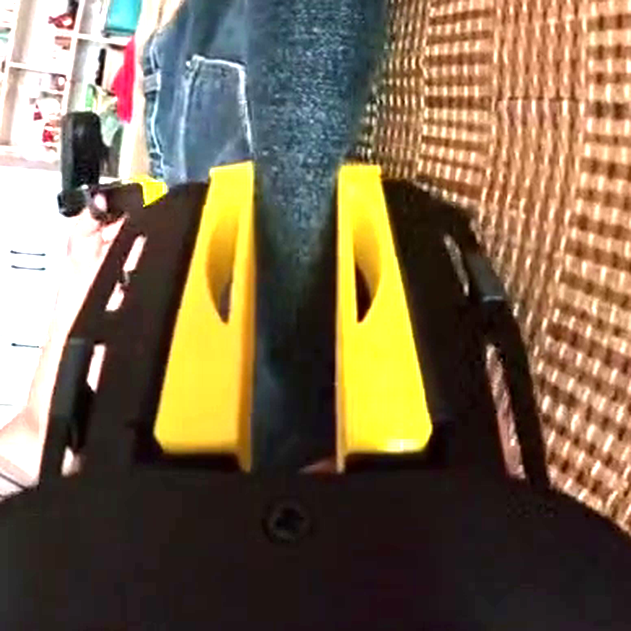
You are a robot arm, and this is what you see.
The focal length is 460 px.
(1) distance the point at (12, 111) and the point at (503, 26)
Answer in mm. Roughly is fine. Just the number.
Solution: 3988
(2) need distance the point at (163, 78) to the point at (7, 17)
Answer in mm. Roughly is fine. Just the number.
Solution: 3584
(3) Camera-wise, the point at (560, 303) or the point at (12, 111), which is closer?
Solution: point at (560, 303)
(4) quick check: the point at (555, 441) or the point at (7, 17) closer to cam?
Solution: point at (555, 441)
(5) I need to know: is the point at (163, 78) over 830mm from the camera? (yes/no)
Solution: no
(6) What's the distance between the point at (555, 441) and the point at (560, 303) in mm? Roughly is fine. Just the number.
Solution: 56
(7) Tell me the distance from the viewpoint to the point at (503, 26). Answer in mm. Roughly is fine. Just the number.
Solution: 167
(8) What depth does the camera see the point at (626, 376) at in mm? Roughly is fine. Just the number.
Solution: 145
